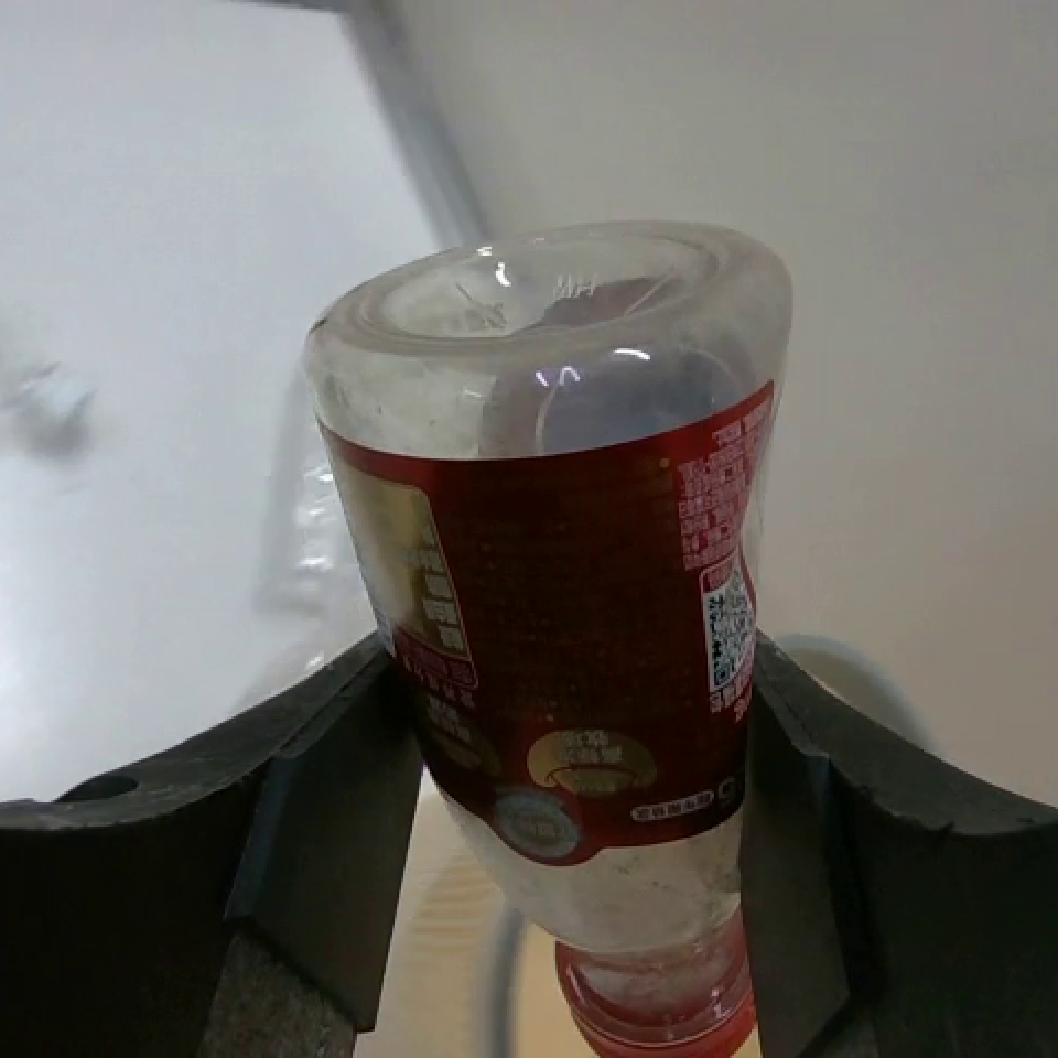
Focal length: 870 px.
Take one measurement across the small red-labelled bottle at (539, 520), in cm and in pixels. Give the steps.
Real size ~ 10.0 cm
Opposite edges: (519, 906), (554, 233)
Size in the image = sqrt((554 - 519)**2 + (906 - 233)**2) = 674 px
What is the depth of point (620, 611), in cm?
9.6
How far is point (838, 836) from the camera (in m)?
0.073
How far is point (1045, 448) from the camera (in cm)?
43.3
